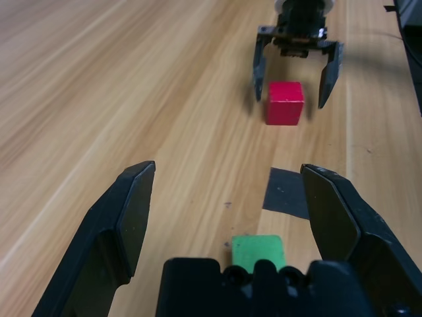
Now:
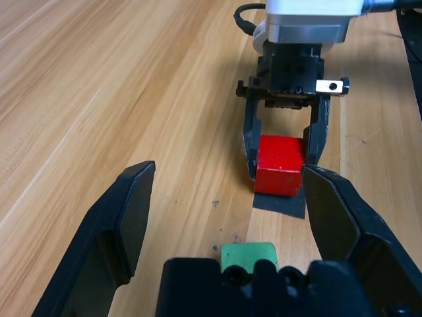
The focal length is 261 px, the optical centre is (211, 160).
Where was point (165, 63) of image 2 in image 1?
[184, 81]
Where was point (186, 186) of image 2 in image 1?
[201, 189]
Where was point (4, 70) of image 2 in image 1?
[43, 88]
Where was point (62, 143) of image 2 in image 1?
[90, 150]
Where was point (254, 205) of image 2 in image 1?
[263, 206]
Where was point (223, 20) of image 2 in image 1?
[237, 43]
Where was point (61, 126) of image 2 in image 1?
[90, 136]
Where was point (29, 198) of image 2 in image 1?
[61, 197]
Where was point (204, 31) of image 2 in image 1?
[220, 53]
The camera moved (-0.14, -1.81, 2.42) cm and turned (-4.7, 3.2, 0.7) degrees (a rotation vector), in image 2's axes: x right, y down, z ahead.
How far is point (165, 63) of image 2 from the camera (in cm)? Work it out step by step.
Same point in image 1: (184, 81)
Lens distortion: small
Without the rotation = (184, 81) rotated by (4.7, -3.2, -0.7) degrees = (167, 57)
Disparity in y = 57 - 63 = -6 px, too small to triangulate
Depth: about 37.7 cm
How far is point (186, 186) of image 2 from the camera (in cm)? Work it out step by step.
Same point in image 1: (201, 189)
Lens distortion: small
Without the rotation = (201, 189) rotated by (4.7, -3.2, -0.7) degrees = (187, 168)
Disparity in y = 168 - 186 = -18 px
Pixels from centre = 168 - 160 = 8 px
Depth = (focal length * move down - pixels from centre * move ahead) / disparity = (261 * (-1.81) - 8 * 2.42) / (-18) = (-472.41 - 19.36) / (-18) = -491.77 / (-18) = 27.3 cm
